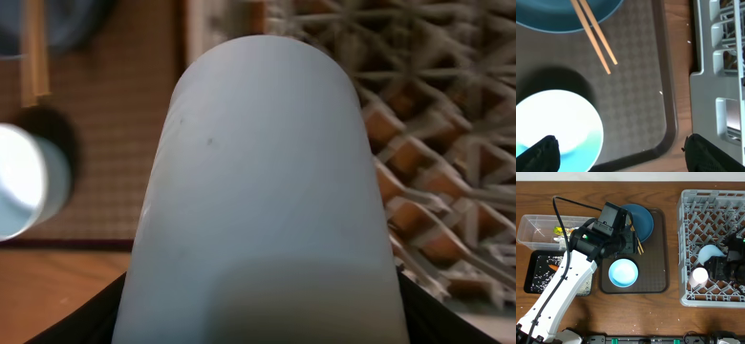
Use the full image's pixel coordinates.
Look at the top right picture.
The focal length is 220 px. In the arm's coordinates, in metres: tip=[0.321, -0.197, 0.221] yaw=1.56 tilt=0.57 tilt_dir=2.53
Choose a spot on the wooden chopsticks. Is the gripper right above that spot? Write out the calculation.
Wooden chopsticks: at (585, 24)
Going straight down, the gripper lands at: (568, 97)
Error right in the image: about 0.017 m
Error up in the image: about 0.089 m
Image right, in the arm's axes = (cos(yaw), sin(yaw)) = (cos(1.56), sin(1.56)) = (0.011, 1.000)
Image up, in the arm's axes = (-sin(yaw), cos(yaw)) = (-1.000, 0.011)
Move = error right * image right + error up * image up = 0.017 * (0.011, 1.000) + 0.089 * (-1.000, 0.011) = (-0.089, 0.018) m
Goal = tip + move = (0.321, -0.197) + (-0.089, 0.018) = (0.232, -0.179) m
Length of the move = sqrt((-0.089)^2 + 0.018^2) = 0.091 m
Lined up (within 0.02 m)? 0.091 >= 0.02, so no
